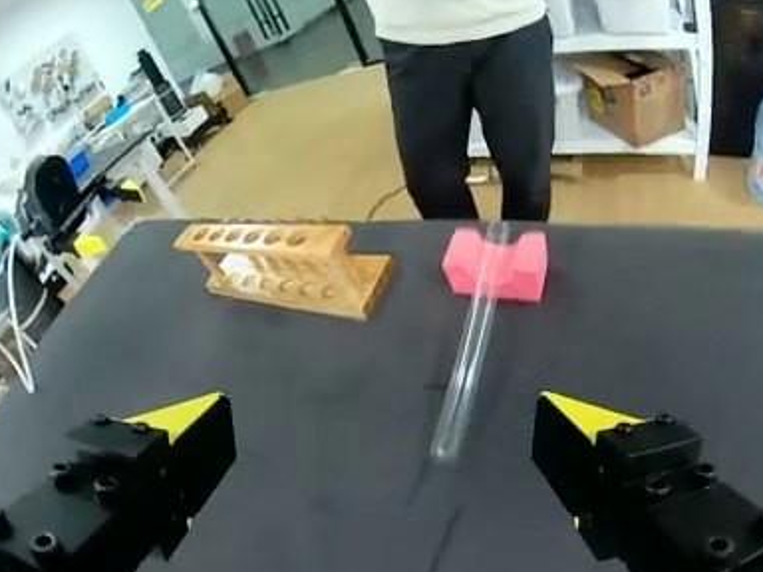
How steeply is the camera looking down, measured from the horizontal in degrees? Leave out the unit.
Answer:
44
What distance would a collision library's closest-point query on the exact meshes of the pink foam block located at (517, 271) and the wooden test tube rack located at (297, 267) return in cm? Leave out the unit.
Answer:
7
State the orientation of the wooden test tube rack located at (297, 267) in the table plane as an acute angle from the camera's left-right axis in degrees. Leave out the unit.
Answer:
22
